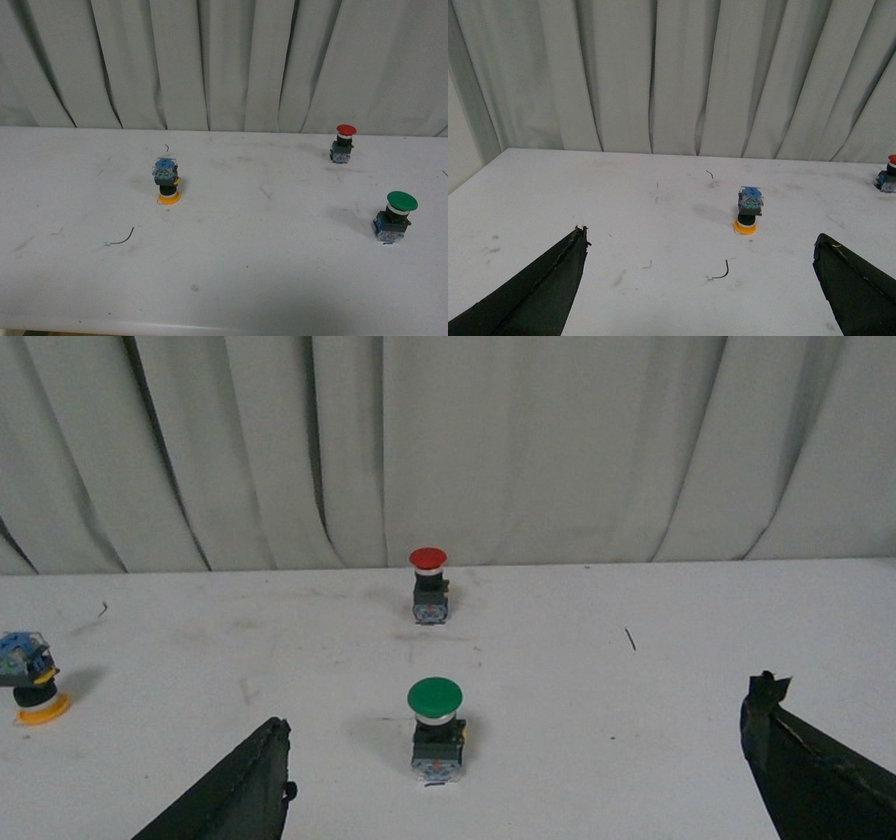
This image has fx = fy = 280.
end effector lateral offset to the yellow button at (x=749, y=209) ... 0.114 m to the right
